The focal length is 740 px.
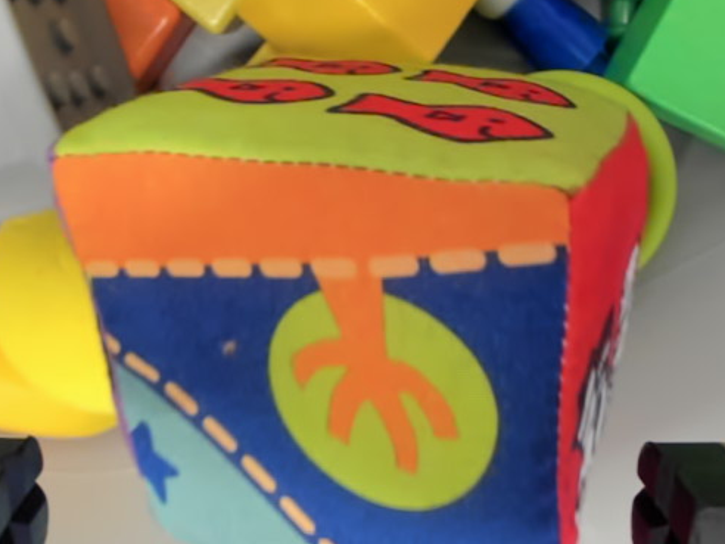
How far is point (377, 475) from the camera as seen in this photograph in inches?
4.12

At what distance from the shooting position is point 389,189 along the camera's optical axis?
9.4 centimetres

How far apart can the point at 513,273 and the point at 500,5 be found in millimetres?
112

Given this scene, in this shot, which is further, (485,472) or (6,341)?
(6,341)

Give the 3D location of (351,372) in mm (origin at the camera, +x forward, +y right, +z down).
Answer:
(101, -1, 14)

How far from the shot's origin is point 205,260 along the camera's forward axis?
0.349ft

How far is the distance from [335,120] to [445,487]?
0.174 feet

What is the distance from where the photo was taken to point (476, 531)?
0.334 feet

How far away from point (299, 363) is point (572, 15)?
0.123 meters

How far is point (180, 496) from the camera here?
12.8 cm

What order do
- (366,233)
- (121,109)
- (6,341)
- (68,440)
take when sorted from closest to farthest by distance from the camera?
1. (366,233)
2. (121,109)
3. (6,341)
4. (68,440)

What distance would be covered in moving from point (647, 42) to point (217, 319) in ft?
0.387

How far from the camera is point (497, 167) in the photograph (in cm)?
9.3

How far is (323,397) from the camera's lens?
0.104 meters

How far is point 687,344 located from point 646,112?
2.22 inches

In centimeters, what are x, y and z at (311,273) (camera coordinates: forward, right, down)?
(9.9, -0.7, 0.0)

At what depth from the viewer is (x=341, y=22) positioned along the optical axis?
162 mm

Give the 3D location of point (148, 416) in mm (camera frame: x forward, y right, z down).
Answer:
(125, -35, 24)

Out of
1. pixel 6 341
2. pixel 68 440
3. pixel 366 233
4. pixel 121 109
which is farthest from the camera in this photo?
pixel 68 440

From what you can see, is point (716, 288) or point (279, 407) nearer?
point (279, 407)

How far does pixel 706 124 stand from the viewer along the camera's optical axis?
0.557 ft

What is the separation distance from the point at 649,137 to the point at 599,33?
3.4 centimetres

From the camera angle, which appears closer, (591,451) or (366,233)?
(366,233)
